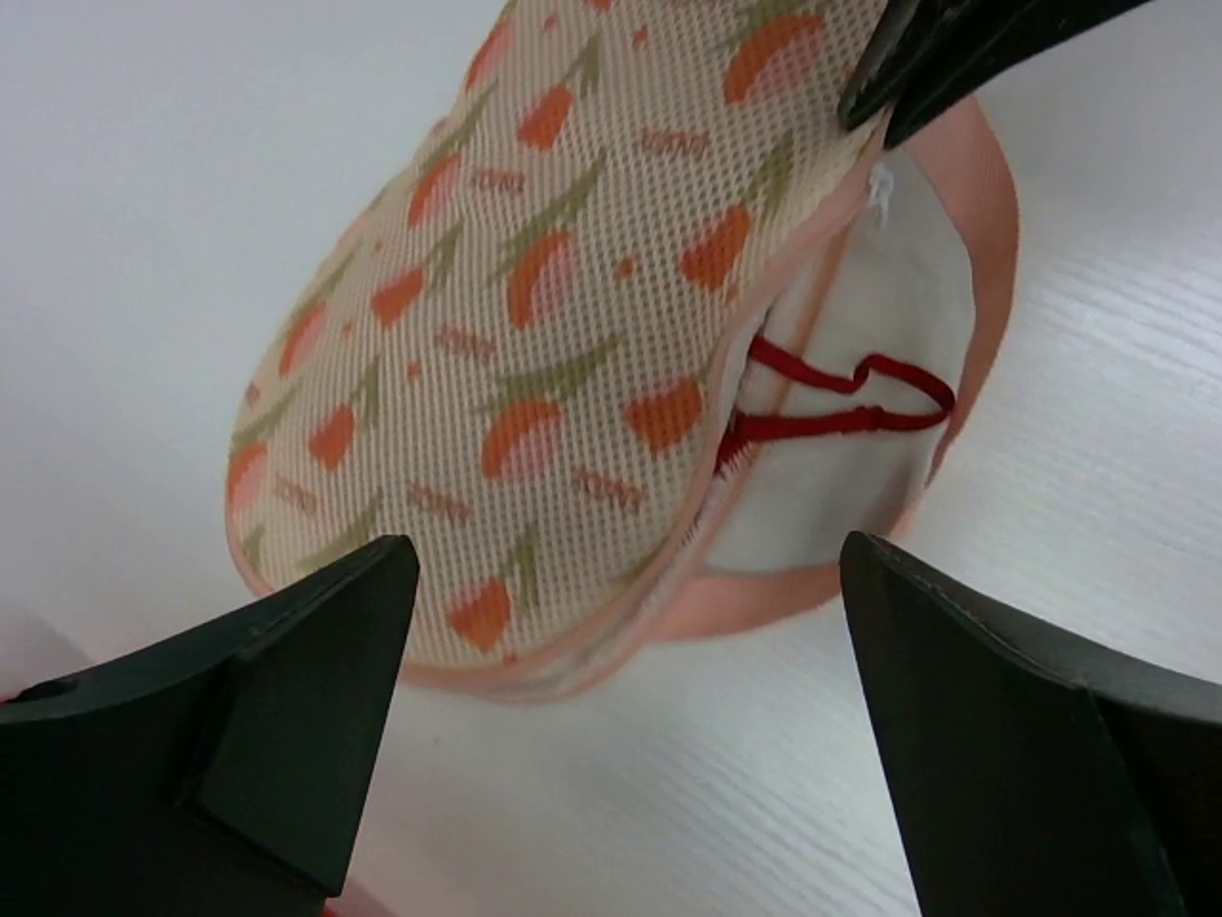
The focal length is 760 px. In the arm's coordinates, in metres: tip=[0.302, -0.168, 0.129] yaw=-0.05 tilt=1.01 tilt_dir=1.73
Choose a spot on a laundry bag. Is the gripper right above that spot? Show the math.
Laundry bag: at (516, 325)
Spot straight below the gripper: (745, 580)
Offset right in the picture ≈ -0.051 m
Offset up in the picture ≈ 0.075 m
Picture right, in the arm's axes = (cos(yaw), sin(yaw)) = (cos(-0.05), sin(-0.05)) = (0.999, -0.050)
Picture up, in the arm's axes = (-sin(yaw), cos(yaw)) = (0.050, 0.999)
Move = offset right × picture right + offset up × picture up = -0.051 × (0.999, -0.050) + 0.075 × (0.050, 0.999) = (-0.047, 0.077) m
Goal = tip + move = (0.302, -0.168) + (-0.047, 0.077) = (0.255, -0.091) m
Distance to move = √((-0.047)² + 0.077²) = 0.090 m
Lined up (within 0.02 m)? 0.090 ≥ 0.02, so no
